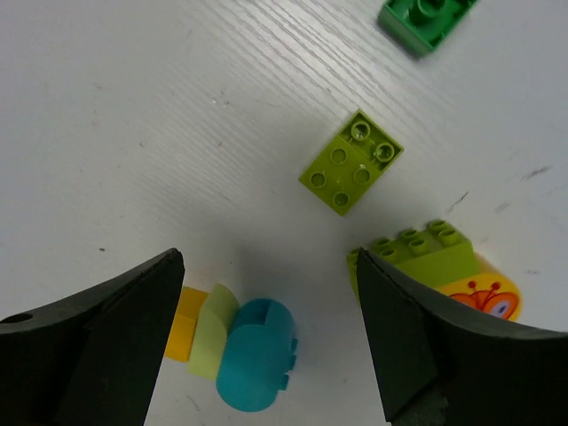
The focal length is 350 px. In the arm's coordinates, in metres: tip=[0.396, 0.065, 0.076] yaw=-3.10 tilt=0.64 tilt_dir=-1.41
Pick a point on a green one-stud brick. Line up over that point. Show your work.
Green one-stud brick: at (419, 22)
Spot straight below the gripper: (284, 219)
Error right in the image: about 0.064 m
Error up in the image: about 0.102 m
Image right, in the arm's axes = (cos(yaw), sin(yaw)) = (cos(-3.10), sin(-3.10)) = (-0.999, -0.042)
Image up, in the arm's axes = (-sin(yaw), cos(yaw)) = (0.042, -0.999)
Move = error right * image right + error up * image up = 0.064 * (-0.999, -0.042) + 0.102 * (0.042, -0.999) = (-0.060, -0.105) m
Target = tip + move = (0.396, 0.065) + (-0.060, -0.105) = (0.336, -0.040) m
Distance to move = sqrt((-0.060)^2 + (-0.105)^2) = 0.121 m
Lined up already (within 0.02 m)? 0.121 >= 0.02, so no
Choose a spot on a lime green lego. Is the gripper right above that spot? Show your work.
Lime green lego: at (361, 151)
Spot straight below the gripper: (284, 219)
Error right in the image: about 0.042 m
Error up in the image: about 0.042 m
Image right, in the arm's axes = (cos(yaw), sin(yaw)) = (cos(-3.10), sin(-3.10)) = (-0.999, -0.042)
Image up, in the arm's axes = (-sin(yaw), cos(yaw)) = (0.042, -0.999)
Move = error right * image right + error up * image up = 0.042 * (-0.999, -0.042) + 0.042 * (0.042, -0.999) = (-0.040, -0.044) m
Target = tip + move = (0.396, 0.065) + (-0.040, -0.044) = (0.356, 0.021) m
Distance to move = sqrt((-0.040)^2 + (-0.044)^2) = 0.059 m
Lined up (within 0.02 m)? 0.059 >= 0.02, so no
